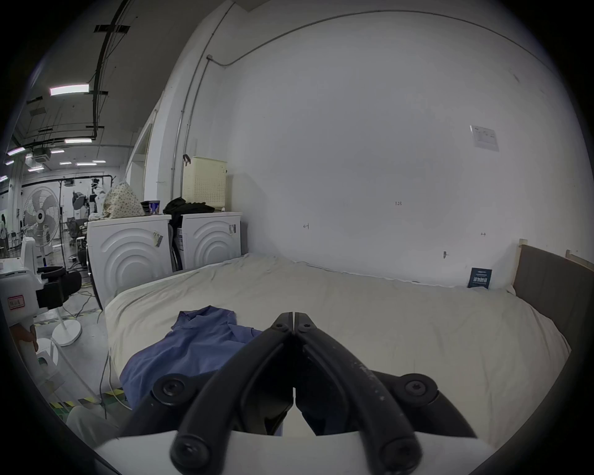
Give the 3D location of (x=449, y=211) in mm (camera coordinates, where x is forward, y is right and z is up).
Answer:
(793, 916, 159)

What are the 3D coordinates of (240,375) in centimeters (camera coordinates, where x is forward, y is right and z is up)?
(4.9, -2.1, -5.0)

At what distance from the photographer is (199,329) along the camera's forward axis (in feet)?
1.411

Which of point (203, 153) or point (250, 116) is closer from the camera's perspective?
point (250, 116)

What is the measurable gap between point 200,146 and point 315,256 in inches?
76.74

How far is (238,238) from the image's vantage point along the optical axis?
1.507 metres

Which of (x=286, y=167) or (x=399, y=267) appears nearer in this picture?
(x=399, y=267)

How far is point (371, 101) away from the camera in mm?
920

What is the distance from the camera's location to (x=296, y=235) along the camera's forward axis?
1364mm

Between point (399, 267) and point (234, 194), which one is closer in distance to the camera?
point (399, 267)

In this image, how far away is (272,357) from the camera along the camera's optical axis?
0.211 ft

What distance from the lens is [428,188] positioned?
0.846m

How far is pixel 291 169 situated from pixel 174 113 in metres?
1.698

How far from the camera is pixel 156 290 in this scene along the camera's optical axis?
0.626 m

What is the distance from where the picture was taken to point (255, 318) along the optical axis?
0.544 metres

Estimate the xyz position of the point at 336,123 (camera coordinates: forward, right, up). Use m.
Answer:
(1.081, 0.282, 0.827)

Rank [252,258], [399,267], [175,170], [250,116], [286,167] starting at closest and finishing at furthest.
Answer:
[399,267] < [252,258] < [286,167] < [250,116] < [175,170]

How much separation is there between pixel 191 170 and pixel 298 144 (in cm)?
94.0

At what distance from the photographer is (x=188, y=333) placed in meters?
0.396

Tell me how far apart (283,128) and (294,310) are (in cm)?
138.8

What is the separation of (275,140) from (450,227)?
1.480m

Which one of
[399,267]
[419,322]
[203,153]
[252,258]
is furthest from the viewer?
[203,153]

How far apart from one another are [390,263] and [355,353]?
0.782 meters
